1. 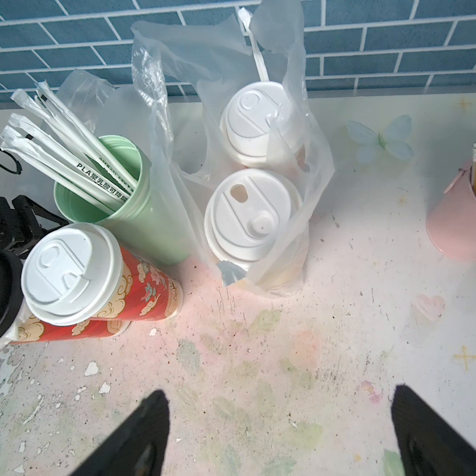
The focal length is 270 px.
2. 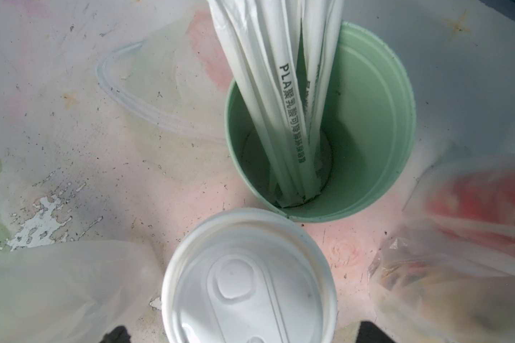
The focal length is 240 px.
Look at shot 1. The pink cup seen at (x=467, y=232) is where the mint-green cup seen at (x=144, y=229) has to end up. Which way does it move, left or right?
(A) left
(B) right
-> (B)
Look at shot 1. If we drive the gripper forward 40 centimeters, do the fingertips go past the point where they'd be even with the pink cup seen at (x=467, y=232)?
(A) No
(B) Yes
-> (B)
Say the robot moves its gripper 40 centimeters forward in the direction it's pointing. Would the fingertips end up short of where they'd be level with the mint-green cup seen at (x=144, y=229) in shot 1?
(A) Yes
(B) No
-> (B)
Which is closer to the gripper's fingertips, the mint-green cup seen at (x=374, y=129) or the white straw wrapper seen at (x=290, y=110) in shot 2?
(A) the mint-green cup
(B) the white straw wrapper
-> (B)
